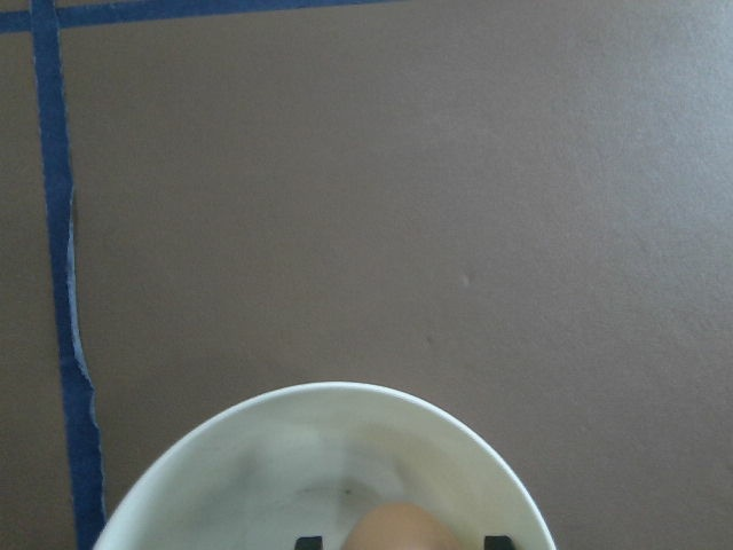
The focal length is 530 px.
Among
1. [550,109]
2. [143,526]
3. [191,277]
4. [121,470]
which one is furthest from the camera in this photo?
[550,109]

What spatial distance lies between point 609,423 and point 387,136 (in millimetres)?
141

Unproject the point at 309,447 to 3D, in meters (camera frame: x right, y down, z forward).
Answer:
(-0.018, 0.052, 0.165)

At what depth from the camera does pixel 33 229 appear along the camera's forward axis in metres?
0.186

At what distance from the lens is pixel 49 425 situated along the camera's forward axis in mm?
170

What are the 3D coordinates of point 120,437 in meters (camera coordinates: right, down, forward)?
(-0.080, 0.052, 0.173)

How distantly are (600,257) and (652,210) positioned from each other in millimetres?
35

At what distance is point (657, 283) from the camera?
220 mm

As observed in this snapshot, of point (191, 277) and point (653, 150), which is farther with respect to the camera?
point (653, 150)

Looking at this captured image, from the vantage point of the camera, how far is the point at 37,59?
8.03 inches

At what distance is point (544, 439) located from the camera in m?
0.194

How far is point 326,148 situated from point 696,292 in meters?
0.164

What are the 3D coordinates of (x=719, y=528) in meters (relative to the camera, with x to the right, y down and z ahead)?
(0.130, 0.092, 0.195)

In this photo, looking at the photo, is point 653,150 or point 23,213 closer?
point 23,213

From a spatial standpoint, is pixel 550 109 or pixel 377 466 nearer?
pixel 377 466

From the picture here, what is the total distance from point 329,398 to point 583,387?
0.352ft

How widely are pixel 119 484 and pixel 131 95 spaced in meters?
0.142

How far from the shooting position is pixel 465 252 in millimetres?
210

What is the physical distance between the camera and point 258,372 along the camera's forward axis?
185mm

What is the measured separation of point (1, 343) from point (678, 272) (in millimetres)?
256

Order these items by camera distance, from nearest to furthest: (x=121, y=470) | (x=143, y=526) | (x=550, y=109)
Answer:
(x=143, y=526), (x=121, y=470), (x=550, y=109)

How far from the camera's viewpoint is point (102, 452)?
0.171 metres

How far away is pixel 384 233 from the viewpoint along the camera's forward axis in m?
0.207
